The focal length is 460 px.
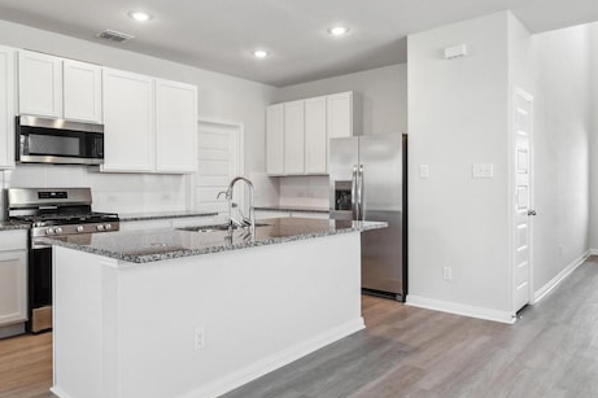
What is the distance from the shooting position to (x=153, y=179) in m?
4.97

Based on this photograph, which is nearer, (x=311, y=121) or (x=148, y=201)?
(x=148, y=201)

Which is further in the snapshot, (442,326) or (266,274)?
(442,326)

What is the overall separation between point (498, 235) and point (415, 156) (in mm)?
1041

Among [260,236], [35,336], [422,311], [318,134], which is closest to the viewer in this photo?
[260,236]

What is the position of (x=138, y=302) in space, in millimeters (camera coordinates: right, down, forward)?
(-740, 476, 2058)

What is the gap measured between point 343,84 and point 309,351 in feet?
12.9

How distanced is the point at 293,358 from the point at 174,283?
1.11m

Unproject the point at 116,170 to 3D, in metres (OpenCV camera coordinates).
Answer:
(-1.78, -0.28, 4.35)

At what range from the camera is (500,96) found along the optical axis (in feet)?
12.8

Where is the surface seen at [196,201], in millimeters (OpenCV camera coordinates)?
(-1263, 32, 5545)

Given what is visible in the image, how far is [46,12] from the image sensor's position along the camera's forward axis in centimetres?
362

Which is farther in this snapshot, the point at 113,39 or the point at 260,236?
the point at 113,39

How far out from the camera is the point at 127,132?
4.42m

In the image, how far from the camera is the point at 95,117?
4135mm

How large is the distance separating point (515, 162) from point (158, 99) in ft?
11.3

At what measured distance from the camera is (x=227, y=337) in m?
2.51

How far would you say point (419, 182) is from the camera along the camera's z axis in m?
4.43

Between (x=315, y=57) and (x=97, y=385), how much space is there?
4070mm

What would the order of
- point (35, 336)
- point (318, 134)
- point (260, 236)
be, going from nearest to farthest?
point (260, 236) < point (35, 336) < point (318, 134)

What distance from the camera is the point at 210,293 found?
2405 mm

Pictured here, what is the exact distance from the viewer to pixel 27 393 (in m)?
2.44

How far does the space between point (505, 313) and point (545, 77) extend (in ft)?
8.72
